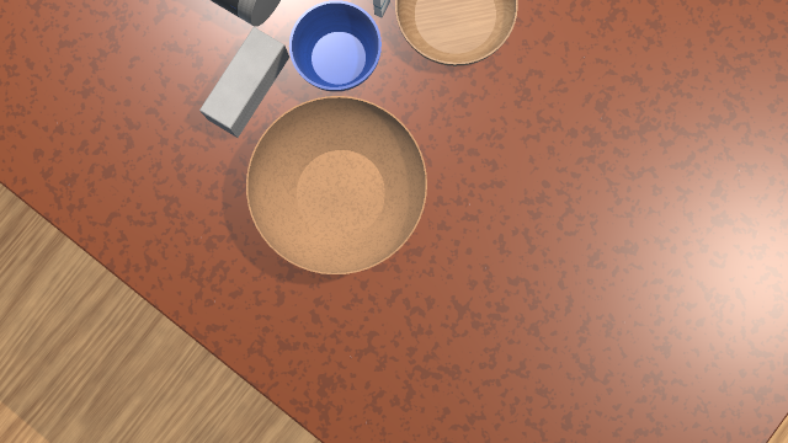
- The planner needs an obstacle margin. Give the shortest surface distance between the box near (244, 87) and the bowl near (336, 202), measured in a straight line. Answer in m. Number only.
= 0.034
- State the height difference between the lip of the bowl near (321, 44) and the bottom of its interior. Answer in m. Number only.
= 0.040
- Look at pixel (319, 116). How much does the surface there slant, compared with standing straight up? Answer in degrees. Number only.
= 35
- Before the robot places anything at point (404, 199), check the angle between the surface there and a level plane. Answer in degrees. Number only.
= 47
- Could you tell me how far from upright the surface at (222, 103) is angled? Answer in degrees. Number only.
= 90
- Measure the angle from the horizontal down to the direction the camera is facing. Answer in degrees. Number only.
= 82
